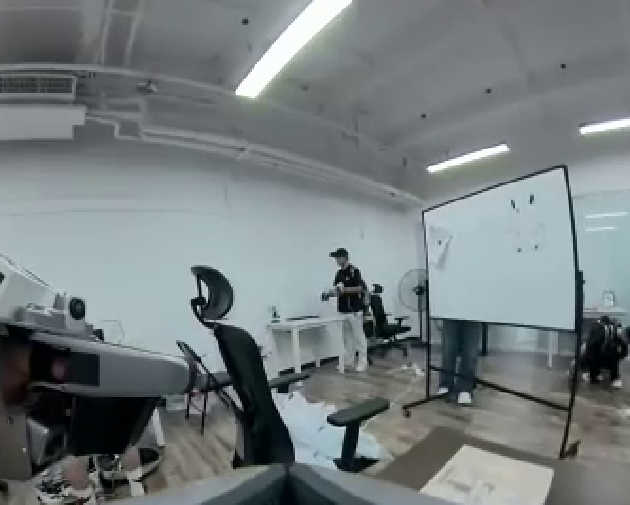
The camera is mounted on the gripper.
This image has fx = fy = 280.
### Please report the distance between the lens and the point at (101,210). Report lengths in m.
Somewhere near 2.59 meters.

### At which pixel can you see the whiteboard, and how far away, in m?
(500,248), 1.75 meters

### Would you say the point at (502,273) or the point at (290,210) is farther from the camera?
The point at (290,210) is further away.

